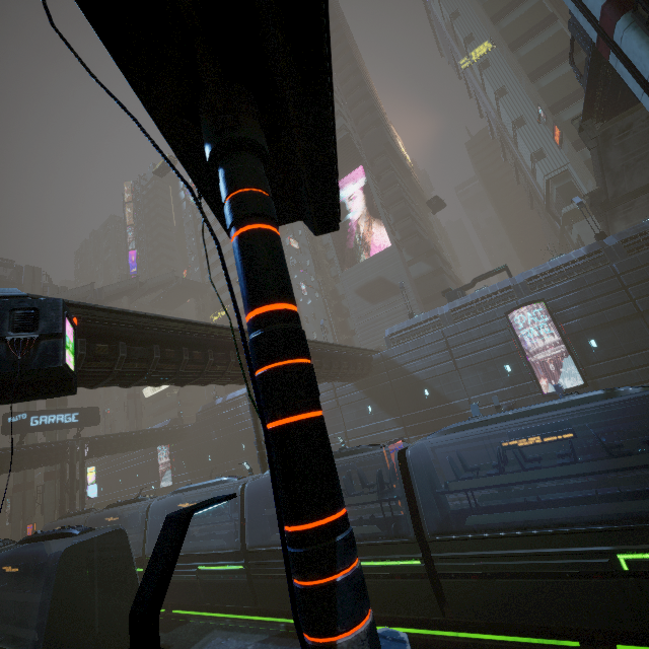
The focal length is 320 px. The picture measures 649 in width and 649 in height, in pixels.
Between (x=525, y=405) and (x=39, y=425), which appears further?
(x=39, y=425)

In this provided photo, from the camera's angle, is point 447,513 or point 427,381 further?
point 427,381

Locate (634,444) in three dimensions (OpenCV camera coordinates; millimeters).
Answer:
(9226, 3579, 9664)

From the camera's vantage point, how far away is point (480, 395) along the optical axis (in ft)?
83.9

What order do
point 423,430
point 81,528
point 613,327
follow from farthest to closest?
1. point 423,430
2. point 613,327
3. point 81,528

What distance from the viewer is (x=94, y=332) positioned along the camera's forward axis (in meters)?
11.8

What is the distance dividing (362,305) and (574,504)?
118ft

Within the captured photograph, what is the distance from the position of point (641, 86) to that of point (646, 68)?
662 millimetres

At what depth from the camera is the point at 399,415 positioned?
29.4 meters

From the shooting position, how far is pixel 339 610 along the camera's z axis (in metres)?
1.13

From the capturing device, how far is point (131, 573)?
11.6m

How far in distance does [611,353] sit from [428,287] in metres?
23.4

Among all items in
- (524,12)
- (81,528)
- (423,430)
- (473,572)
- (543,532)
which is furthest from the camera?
(524,12)

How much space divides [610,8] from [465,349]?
2003cm

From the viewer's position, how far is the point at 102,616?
34.7 feet

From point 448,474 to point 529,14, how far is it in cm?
5911

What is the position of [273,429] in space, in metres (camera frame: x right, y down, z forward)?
(-0.22, 0.44, 1.37)

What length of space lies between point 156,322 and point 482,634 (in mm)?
15843

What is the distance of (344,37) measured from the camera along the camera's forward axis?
193ft

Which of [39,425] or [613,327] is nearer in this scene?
[613,327]

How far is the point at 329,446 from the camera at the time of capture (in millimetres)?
1395

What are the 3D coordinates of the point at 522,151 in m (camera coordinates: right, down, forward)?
(28.75, -25.08, 47.06)

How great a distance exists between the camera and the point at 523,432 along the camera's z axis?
11203 millimetres
